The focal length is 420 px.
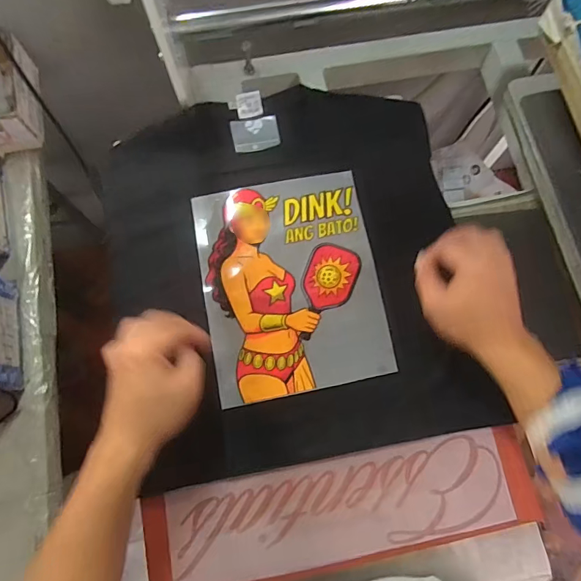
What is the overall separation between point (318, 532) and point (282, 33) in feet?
2.34

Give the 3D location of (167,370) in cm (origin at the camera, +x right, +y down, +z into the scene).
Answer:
(-10.8, 7.0, 36.9)

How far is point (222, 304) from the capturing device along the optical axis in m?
0.48

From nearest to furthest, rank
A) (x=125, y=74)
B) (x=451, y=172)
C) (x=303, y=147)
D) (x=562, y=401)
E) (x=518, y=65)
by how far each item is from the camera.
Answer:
(x=562, y=401) < (x=303, y=147) < (x=518, y=65) < (x=125, y=74) < (x=451, y=172)

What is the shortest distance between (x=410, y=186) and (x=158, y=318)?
0.33 metres

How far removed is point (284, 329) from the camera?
1.557 feet

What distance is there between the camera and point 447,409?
0.45m

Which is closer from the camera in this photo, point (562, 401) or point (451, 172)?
point (562, 401)

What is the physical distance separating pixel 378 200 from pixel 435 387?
227 mm

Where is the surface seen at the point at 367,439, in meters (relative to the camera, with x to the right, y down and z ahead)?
(0.083, 0.159, 0.451)

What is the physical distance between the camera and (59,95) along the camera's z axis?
2.595 feet

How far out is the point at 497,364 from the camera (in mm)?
380

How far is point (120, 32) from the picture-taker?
77.9 centimetres

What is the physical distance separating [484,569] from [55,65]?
98.4cm

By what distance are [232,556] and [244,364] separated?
0.622 feet

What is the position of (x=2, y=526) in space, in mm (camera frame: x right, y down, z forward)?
(-377, 309, 553)

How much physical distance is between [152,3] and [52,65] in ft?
1.50

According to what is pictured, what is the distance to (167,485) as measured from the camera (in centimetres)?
43.4

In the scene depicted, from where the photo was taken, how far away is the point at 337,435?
452 millimetres

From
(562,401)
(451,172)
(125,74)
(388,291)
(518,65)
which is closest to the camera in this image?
(562,401)

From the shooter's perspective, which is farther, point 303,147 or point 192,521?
point 303,147

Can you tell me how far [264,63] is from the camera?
2.332 ft
